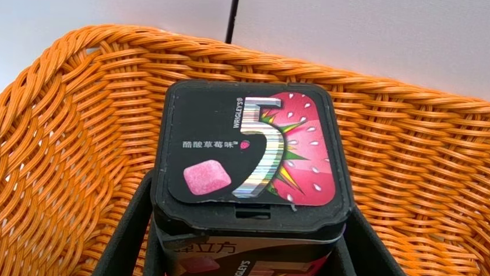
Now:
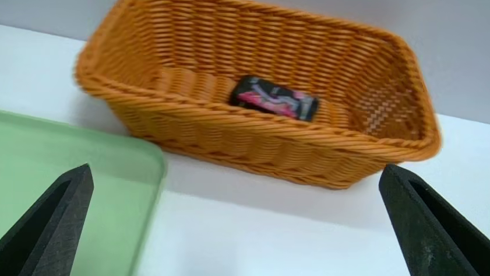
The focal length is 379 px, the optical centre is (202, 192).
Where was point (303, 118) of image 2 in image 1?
out of view
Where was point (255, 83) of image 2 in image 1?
hidden
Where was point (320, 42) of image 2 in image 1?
[429, 141]
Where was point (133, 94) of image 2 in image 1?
out of view
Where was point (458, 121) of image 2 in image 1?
out of view
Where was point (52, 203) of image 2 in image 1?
on the gripper
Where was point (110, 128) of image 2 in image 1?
out of view
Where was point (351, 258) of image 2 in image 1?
out of view
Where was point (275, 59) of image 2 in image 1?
hidden
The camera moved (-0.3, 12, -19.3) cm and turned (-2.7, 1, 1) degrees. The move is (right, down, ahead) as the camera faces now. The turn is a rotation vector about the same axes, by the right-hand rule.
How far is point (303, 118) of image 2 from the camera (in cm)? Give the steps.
Match in image 1: out of view, so can't triangulate
Depth by eye: about 33.7 cm
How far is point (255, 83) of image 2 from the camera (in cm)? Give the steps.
Match in image 1: hidden, so can't triangulate
Depth by eye: about 36.2 cm
